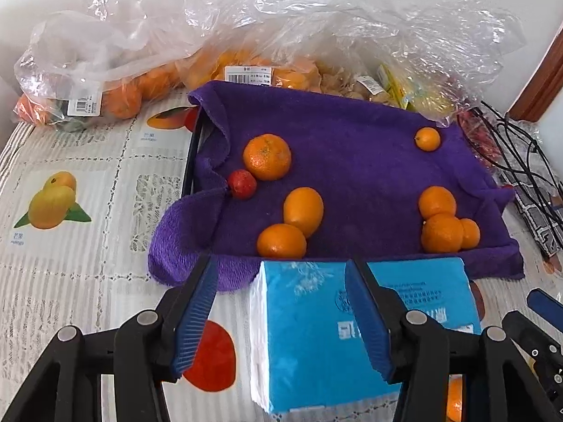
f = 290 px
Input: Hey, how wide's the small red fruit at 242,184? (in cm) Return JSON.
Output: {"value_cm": 2.3}
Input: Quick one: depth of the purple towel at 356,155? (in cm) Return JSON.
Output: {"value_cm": 31.2}
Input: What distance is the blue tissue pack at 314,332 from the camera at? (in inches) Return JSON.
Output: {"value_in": 5.3}
